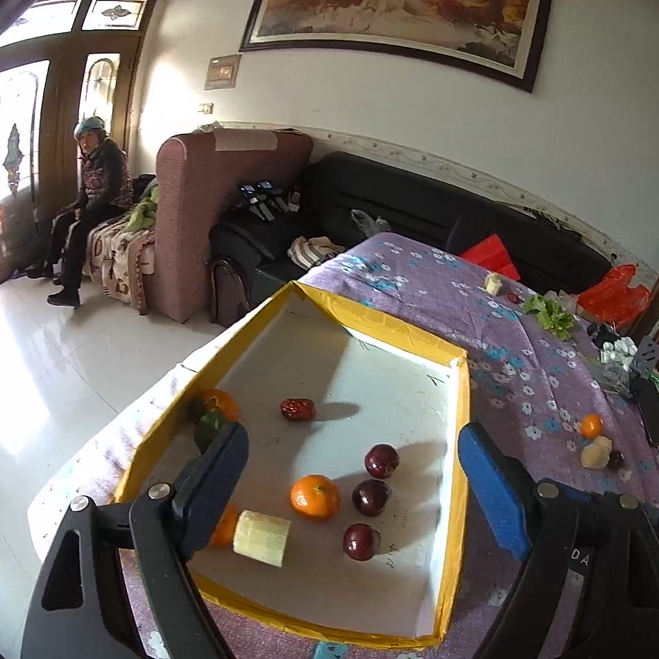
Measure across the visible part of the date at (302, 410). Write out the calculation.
True size ≈ 3.2 cm
Endpoints: (280, 410), (316, 410)
Size in pixels = 316 − 280 = 36 px
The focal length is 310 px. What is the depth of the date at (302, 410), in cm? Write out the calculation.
Depth = focal length × true size ÷ size in pixels = 310 × 3.2 ÷ 36 = 27.6 cm
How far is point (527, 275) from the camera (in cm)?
139.4
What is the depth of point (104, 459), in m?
0.178
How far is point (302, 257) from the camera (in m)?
1.230
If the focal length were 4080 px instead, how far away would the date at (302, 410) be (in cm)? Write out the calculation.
Depth = focal length × true size ÷ size in pixels = 4080 × 3.2 ÷ 36 = 362.7 cm
